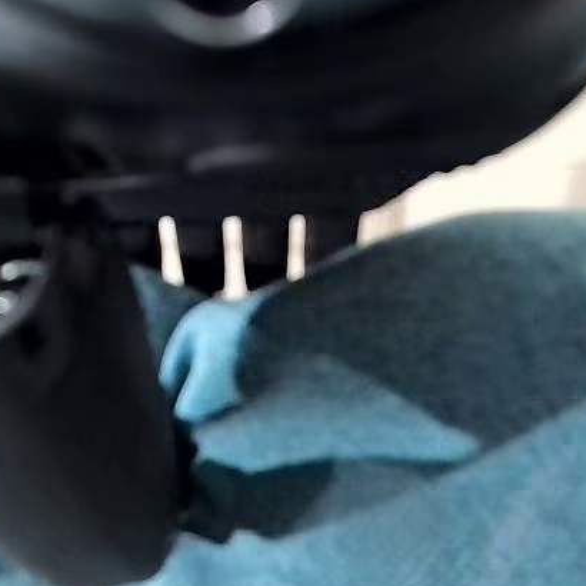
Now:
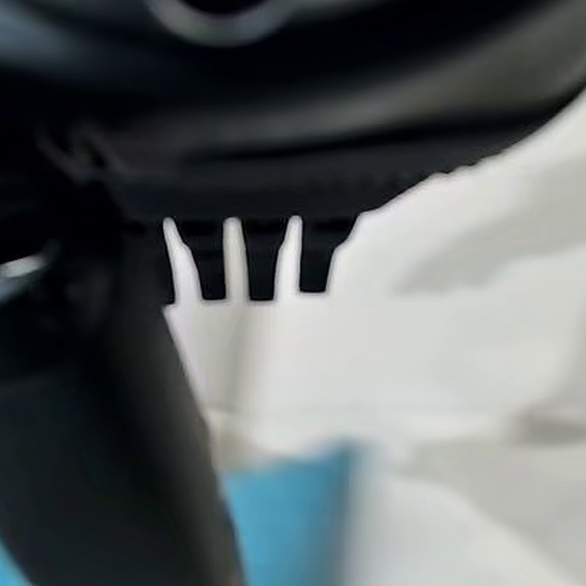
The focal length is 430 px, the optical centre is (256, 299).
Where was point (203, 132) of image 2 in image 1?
on the gripper
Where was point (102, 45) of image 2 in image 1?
on the gripper
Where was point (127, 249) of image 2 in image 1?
on the gripper
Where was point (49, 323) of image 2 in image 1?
on the gripper
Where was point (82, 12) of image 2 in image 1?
on the gripper
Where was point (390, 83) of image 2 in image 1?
on the gripper
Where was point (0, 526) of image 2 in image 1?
on the gripper
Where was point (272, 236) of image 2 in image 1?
on the gripper
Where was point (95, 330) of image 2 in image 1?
on the gripper
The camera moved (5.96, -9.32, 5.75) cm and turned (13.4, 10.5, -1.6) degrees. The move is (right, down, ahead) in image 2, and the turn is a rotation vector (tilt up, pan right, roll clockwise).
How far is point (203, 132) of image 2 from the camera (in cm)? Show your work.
In image 1: it moves with the camera, so can't triangulate
Estimated depth ≈ 5.3 cm
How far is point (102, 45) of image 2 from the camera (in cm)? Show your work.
In image 1: it moves with the camera, so can't triangulate
Estimated depth ≈ 4.5 cm
